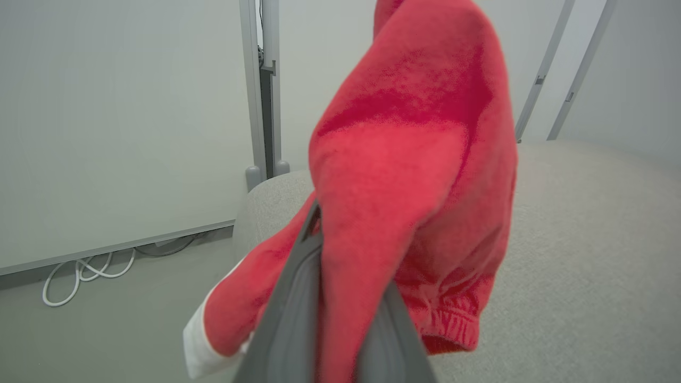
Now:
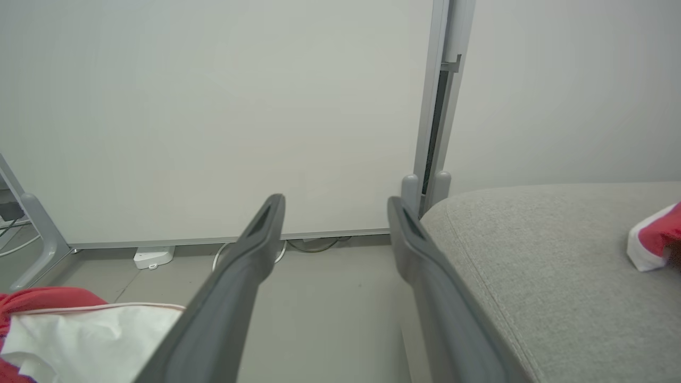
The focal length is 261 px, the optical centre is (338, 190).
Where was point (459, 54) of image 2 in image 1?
[274, 60]
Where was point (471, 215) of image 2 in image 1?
[267, 193]
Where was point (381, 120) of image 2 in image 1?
[212, 118]
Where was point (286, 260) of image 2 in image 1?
[134, 269]
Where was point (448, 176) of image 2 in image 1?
[286, 165]
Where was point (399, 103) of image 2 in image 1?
[227, 102]
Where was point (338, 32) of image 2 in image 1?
[148, 35]
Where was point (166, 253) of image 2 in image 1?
out of view
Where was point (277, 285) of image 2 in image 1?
[126, 295]
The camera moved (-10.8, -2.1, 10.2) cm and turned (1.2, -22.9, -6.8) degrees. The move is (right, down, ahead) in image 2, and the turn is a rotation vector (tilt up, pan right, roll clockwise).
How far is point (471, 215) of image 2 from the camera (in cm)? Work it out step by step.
In image 1: (267, 193)
Lens distortion: small
Corrected for the turn = (267, 193) rotated by (-1.2, 22.9, 6.8) degrees = (373, 196)
Disparity in x = 373 - 471 = -98 px
Pixels from centre = 373 - 338 = 35 px
Depth = (focal length * move right - pixels from centre * move ahead) / disparity = (261 * (-10.8) - 35 * 10.2) / (-98) = (-2818.8 - 357) / (-98) = -3175.8 / (-98) = 32.4 cm
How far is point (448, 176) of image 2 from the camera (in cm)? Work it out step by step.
In image 1: (286, 165)
Lens distortion: small
Corrected for the turn = (286, 165) rotated by (-1.2, 22.9, 6.8) degrees = (395, 171)
Disparity in x = 395 - 448 = -53 px
Pixels from centre = 395 - 338 = 57 px
Depth = (focal length * move right - pixels from centre * move ahead) / disparity = (261 * (-10.8) - 57 * 10.2) / (-53) = (-2818.8 - 581.4) / (-53) = -3400.2 / (-53) = 64.2 cm
